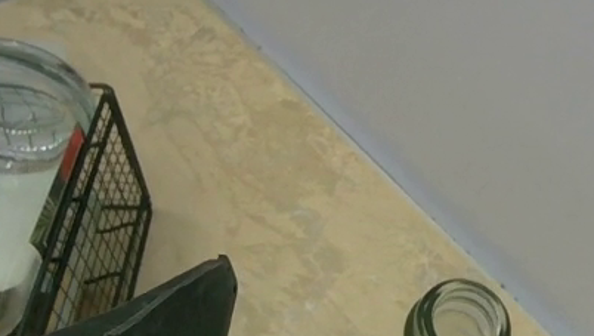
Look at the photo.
1. distance camera the spot at <386, 46>
Report lengths in inches. Tell me briefly.
That's 19.6 inches.
2. How far is the spot at <62, 153> from where the picture was taken? Report lengths in inches. Tell me briefly.
It's about 15.3 inches away.
3. Which is farther away in this picture, the spot at <343, 105> or the spot at <531, 255>? Tell me briefly.
The spot at <343, 105>, it's more distant.
4. From where this photo was taken, how far away is the spot at <584, 219>? Report lengths in inches. Tell me briefly.
It's about 16.1 inches away.
5. What's the depth to the spot at <98, 178>? Report lengths in inches. Tell me briefly.
It's roughly 17.3 inches from the lens.
6. Estimate how far from the lens the spot at <281, 136> is. Report lengths in inches. Tell me briefly.
Approximately 23.7 inches.
7. How far is the spot at <584, 219> away from the spot at <386, 46>? Report lengths in inches. Tell me briefly.
It's about 7.9 inches.
